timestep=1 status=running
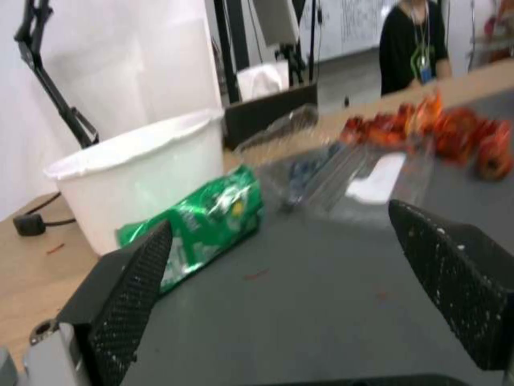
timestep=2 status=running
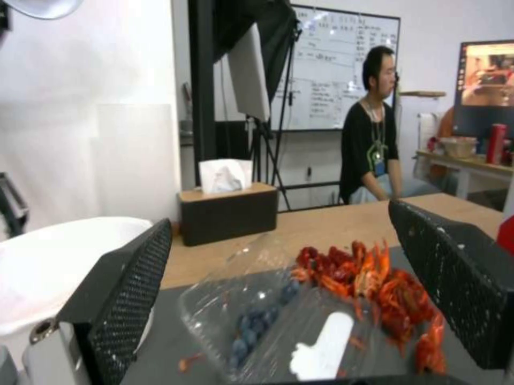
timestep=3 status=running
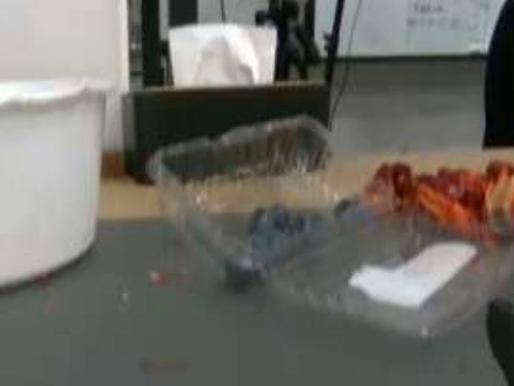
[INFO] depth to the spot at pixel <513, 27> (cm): 204.6
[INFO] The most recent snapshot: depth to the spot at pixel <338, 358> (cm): 31.8
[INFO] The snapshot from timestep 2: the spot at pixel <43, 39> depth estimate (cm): 53.0
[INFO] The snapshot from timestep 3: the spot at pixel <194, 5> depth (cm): 92.7
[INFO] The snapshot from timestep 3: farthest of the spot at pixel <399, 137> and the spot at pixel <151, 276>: spot at pixel <399, 137>
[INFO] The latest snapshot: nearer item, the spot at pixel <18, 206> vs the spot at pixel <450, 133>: spot at pixel <18, 206>
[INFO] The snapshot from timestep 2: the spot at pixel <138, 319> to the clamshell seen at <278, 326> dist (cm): 29.2
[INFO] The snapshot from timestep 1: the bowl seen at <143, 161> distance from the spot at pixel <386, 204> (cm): 25.8
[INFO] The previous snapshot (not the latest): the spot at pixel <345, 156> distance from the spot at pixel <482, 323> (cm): 203.0
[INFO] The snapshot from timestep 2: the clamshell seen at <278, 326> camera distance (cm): 35.4
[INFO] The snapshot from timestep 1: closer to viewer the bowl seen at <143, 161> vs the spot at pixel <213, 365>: spot at pixel <213, 365>
